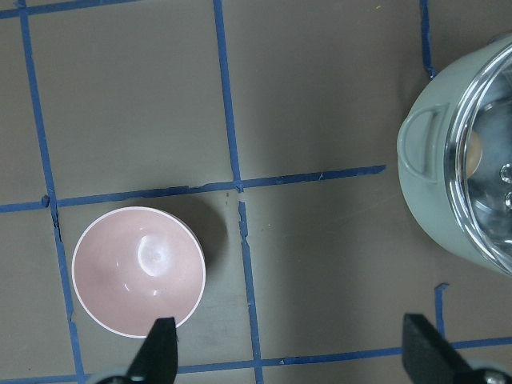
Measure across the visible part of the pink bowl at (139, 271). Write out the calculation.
Actual size ≈ 14.6 cm
Edges: (75, 291), (201, 250)
Size in pixels = √((201 - 75)² + (291 - 250)²) = 133 px
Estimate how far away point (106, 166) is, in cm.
46.6
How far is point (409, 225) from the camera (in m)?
0.463
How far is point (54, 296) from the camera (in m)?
0.487
